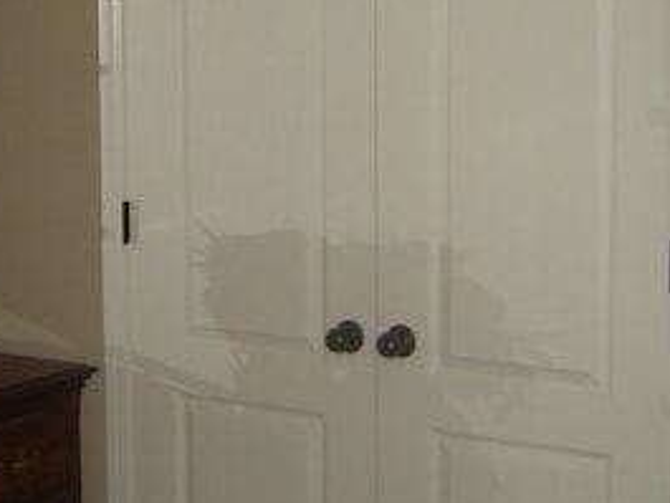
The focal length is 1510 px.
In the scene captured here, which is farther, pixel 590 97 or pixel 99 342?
pixel 99 342

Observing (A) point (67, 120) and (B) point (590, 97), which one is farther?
(A) point (67, 120)

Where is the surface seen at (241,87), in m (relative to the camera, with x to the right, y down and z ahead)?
(-0.19, -0.34, 3.11)

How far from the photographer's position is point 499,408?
2.96m

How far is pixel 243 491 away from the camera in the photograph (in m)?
3.24

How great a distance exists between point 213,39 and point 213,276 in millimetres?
501

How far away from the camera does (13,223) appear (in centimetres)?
341

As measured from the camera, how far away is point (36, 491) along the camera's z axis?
321 centimetres

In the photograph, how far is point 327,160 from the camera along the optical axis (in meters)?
3.05

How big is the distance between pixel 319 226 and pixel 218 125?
309mm

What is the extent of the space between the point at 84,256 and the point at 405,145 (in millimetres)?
812

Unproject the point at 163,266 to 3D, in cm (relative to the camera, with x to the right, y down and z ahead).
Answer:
(-37, 3, 325)

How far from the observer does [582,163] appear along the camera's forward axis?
2823mm

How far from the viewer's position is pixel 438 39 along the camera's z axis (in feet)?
9.58

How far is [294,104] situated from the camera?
307 cm

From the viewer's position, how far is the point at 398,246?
3.00 meters

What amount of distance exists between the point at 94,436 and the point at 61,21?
0.92 m

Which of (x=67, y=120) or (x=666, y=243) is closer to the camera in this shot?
(x=666, y=243)

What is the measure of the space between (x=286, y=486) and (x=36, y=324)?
698mm

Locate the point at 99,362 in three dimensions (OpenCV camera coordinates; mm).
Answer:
(-522, 247, 3341)

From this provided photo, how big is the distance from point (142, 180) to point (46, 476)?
667 millimetres
